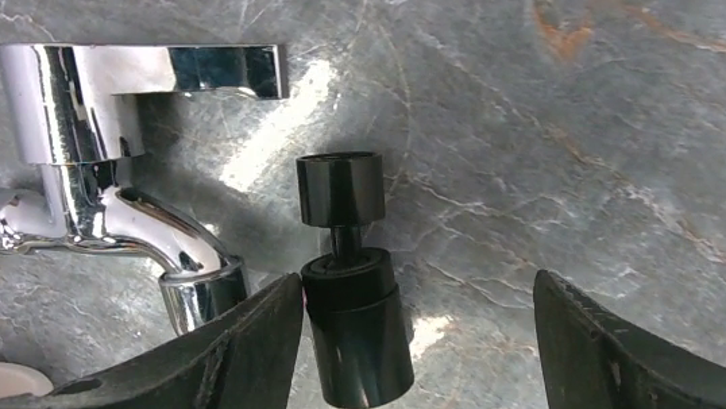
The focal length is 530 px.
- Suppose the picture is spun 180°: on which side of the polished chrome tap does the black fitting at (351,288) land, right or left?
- Left
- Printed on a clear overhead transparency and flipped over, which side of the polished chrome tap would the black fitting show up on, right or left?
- Left
